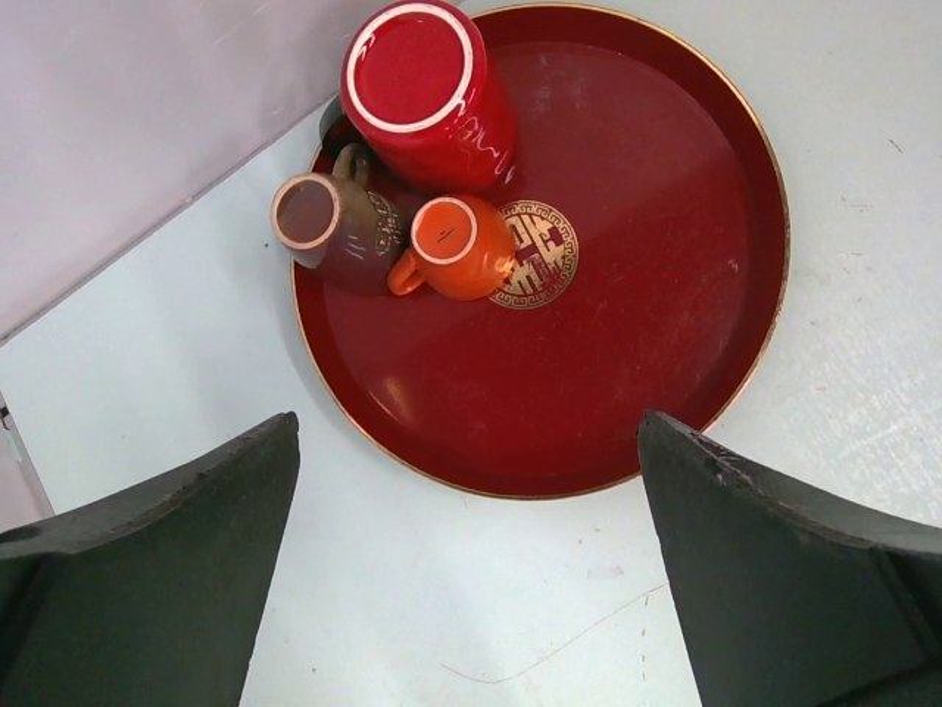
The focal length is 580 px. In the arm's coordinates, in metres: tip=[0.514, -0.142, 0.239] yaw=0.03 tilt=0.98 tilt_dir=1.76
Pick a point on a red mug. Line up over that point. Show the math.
Red mug: at (427, 89)
Spot straight below the gripper: (554, 414)
Gap right in the image ≈ -0.054 m
Gap up in the image ≈ 0.169 m
Image right, in the arm's axes = (cos(yaw), sin(yaw)) = (cos(0.03), sin(0.03)) = (1.000, 0.030)
Image up, in the arm's axes = (-sin(yaw), cos(yaw)) = (-0.030, 1.000)
Move = gap right × image right + gap up × image up = -0.054 × (1.000, 0.030) + 0.169 × (-0.030, 1.000) = (-0.059, 0.167) m
Target = tip + move = (0.514, -0.142) + (-0.059, 0.167) = (0.455, 0.025) m
Distance to move = √((-0.059)² + 0.167²) = 0.177 m
Lined up before moving (within 0.02 m)? 0.177 ≥ 0.02, so no
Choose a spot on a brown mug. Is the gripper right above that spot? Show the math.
Brown mug: at (331, 224)
Spot straight below the gripper: (554, 414)
Gap right in the image ≈ -0.107 m
Gap up in the image ≈ 0.101 m
Image right, in the arm's axes = (cos(yaw), sin(yaw)) = (cos(0.03), sin(0.03)) = (1.000, 0.030)
Image up, in the arm's axes = (-sin(yaw), cos(yaw)) = (-0.030, 1.000)
Move = gap right × image right + gap up × image up = -0.107 × (1.000, 0.030) + 0.101 × (-0.030, 1.000) = (-0.110, 0.098) m
Target = tip + move = (0.514, -0.142) + (-0.110, 0.098) = (0.404, -0.044) m
Distance to move = √((-0.110)² + 0.098²) = 0.147 m
Lined up (within 0.02 m)? 0.147 ≥ 0.02, so no
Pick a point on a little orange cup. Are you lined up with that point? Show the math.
Little orange cup: at (454, 246)
Spot straight below the gripper: (554, 414)
Gap right in the image ≈ -0.049 m
Gap up in the image ≈ 0.095 m
Image right, in the arm's axes = (cos(yaw), sin(yaw)) = (cos(0.03), sin(0.03)) = (1.000, 0.030)
Image up, in the arm's axes = (-sin(yaw), cos(yaw)) = (-0.030, 1.000)
Move = gap right × image right + gap up × image up = -0.049 × (1.000, 0.030) + 0.095 × (-0.030, 1.000) = (-0.052, 0.094) m
Target = tip + move = (0.514, -0.142) + (-0.052, 0.094) = (0.462, -0.048) m
Distance to move = √((-0.052)² + 0.094²) = 0.107 m
Lined up (within 0.02 m)? 0.107 ≥ 0.02, so no
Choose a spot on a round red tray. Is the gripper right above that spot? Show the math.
Round red tray: at (633, 295)
Spot straight below the gripper: (554, 414)
Gap right in the image ≈ 0.049 m
Gap up in the image ≈ 0.073 m
Image right, in the arm's axes = (cos(yaw), sin(yaw)) = (cos(0.03), sin(0.03)) = (1.000, 0.030)
Image up, in the arm's axes = (-sin(yaw), cos(yaw)) = (-0.030, 1.000)
Move = gap right × image right + gap up × image up = 0.049 × (1.000, 0.030) + 0.073 × (-0.030, 1.000) = (0.047, 0.074) m
Target = tip + move = (0.514, -0.142) + (0.047, 0.074) = (0.561, -0.068) m
Distance to move = √(0.047² + 0.074²) = 0.088 m
Lined up (within 0.02 m)? 0.088 ≥ 0.02, so no
